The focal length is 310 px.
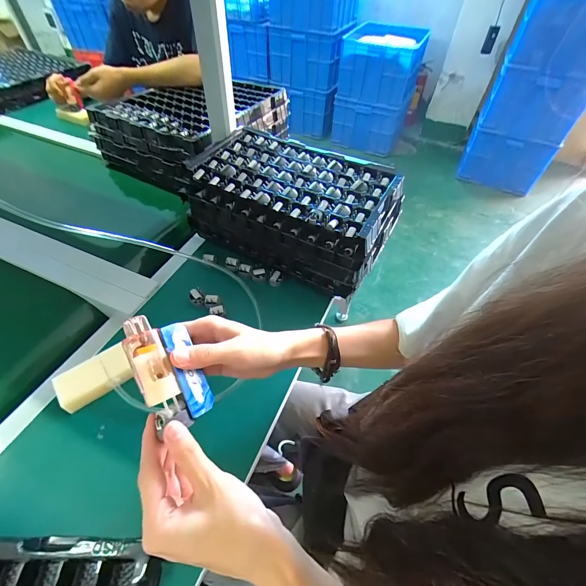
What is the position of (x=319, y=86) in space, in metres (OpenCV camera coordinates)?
(0.148, -1.153, 1.743)

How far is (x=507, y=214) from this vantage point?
1.806 metres

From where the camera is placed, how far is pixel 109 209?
0.793 meters

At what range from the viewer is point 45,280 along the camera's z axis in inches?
23.05

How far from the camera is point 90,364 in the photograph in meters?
0.438

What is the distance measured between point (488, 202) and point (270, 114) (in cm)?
169.0

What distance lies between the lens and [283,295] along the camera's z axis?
572 millimetres

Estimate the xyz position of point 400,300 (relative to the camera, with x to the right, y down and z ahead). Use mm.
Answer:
(517, 38, 1505)

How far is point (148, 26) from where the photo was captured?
999 millimetres

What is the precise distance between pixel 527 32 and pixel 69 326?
2.114 m

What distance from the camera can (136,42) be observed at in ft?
3.502

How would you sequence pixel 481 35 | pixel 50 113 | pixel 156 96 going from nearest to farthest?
1. pixel 156 96
2. pixel 50 113
3. pixel 481 35

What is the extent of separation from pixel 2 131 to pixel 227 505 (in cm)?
132.0

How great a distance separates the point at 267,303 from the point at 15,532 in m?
0.425

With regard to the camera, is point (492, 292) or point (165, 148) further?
point (165, 148)

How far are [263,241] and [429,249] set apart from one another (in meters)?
1.431

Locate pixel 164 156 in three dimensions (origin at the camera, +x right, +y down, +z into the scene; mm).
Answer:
(-293, -311, 714)

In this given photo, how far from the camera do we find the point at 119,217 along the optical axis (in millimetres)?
802

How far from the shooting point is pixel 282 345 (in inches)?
12.23

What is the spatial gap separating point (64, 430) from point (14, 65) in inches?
55.72

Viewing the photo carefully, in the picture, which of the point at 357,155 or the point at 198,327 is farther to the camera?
the point at 357,155

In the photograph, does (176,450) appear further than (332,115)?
No

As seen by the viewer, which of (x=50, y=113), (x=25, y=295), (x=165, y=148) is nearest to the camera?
(x=25, y=295)
